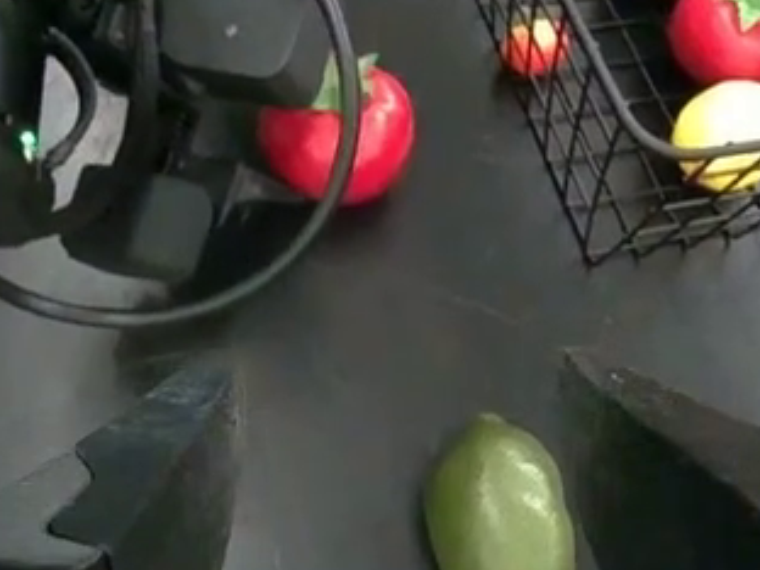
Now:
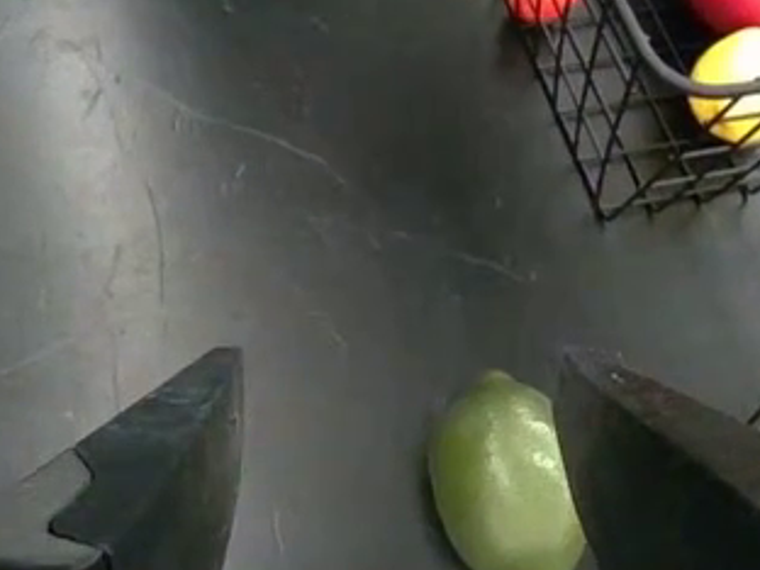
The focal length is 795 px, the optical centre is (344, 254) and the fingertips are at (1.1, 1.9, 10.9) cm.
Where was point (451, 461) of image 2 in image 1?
[445, 501]
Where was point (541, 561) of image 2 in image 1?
out of view
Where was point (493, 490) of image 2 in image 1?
[485, 529]
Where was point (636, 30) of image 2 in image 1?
[615, 93]
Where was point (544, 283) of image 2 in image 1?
[534, 326]
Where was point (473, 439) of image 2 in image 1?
[466, 480]
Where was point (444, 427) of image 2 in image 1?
[438, 468]
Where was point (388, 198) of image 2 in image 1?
[384, 242]
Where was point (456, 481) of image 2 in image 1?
[449, 520]
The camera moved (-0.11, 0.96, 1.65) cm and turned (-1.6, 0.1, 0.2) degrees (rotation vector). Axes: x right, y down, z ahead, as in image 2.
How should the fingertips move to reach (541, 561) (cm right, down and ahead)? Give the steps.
In image 1: out of view, so can't triangulate
Depth ≈ 26.6 cm
Right of the camera = (x - centre x) × depth / focal length = (541 - 344) × 26.6 / 795 = 6.6 cm
Down from the camera = (y - centre y) × depth / focal length = (561 - 254) × 26.6 / 795 = 10.3 cm
From the fingertips = (right, down, depth) - fingertips = (6.6, 10.3, 26.6) - (1.1, 1.9, 10.9) = (5.5, 8.4, 15.7) cm
Between the fingers? no
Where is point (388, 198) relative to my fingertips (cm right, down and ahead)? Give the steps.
In image 1: (384, 242)
Lens distortion: small
Corrected for the turn = (384, 242) rotated by (1.6, -0.1, -0.2) degrees = (383, 220)
Disparity in y = 220 - 198 = 22 px
Pixels from centre = 220 - 254 = -34 px
Depth = (focal length × move down - pixels from centre × move ahead) / disparity = (795 × 0.96 - (-34) × 1.65) / 22 = (763.2 - (-56.1)) / 22 = 819.3 / 22 = 37.2 cm
Right of the camera = (x - centre x) × depth / focal length = (388 - 344) × 37.2 / 795 = 2.1 cm
Down from the camera = (y - centre y) × depth / focal length = (198 - 254) × 37.2 / 795 = -2.6 cm
From the fingertips = (right, down, depth) - fingertips = (2.1, -2.6, 37.2) - (1.1, 1.9, 10.9) = (1.0, -4.5, 26.3) cm
Between the fingers? no
